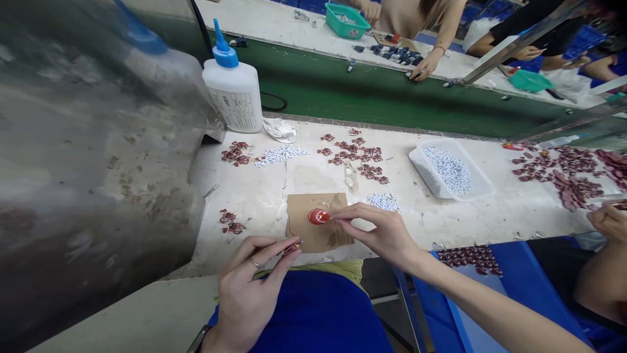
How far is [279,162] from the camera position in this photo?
33.3cm

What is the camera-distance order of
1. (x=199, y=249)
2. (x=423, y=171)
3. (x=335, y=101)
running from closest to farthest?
1. (x=199, y=249)
2. (x=423, y=171)
3. (x=335, y=101)

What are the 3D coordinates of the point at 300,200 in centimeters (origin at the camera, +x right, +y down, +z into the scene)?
(-1.9, 6.1, 31.0)

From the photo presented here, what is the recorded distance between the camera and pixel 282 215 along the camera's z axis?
0.963 ft

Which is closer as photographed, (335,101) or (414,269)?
(414,269)

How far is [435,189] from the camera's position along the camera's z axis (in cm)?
38.4

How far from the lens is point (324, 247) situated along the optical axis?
0.281 metres

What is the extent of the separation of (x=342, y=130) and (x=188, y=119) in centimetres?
33.4

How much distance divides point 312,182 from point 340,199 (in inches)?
3.06

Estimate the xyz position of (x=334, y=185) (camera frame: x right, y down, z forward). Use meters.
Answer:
(0.055, 0.023, 0.343)

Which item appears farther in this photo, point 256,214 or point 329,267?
point 329,267

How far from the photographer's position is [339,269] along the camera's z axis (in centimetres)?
40.9

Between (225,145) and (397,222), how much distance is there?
360 millimetres

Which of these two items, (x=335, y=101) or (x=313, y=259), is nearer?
(x=313, y=259)

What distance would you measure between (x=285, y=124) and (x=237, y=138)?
0.113m

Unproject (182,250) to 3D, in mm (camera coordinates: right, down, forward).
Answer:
(-178, 134, 212)

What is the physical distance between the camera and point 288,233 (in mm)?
279

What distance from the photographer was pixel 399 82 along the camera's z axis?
0.597m

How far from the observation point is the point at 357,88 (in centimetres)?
52.4

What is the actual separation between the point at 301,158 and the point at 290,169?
0.046 metres

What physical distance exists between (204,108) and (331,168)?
270 mm

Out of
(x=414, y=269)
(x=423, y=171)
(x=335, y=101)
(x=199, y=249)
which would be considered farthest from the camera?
(x=335, y=101)

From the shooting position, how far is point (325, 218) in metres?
0.279
